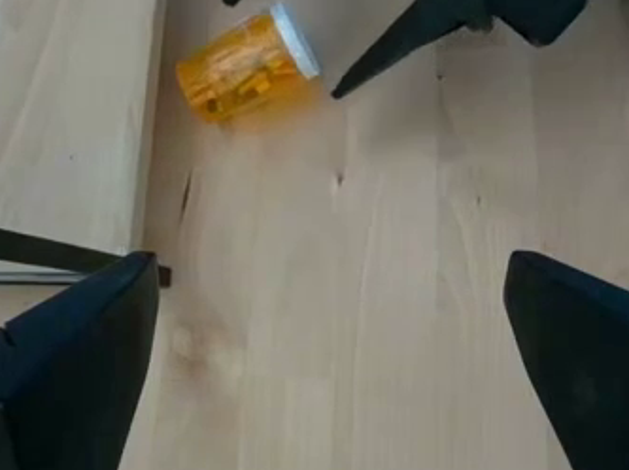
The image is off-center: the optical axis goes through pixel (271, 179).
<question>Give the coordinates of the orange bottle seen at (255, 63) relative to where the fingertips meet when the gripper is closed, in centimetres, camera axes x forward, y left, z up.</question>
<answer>[20.4, 1.8, 7.8]</answer>
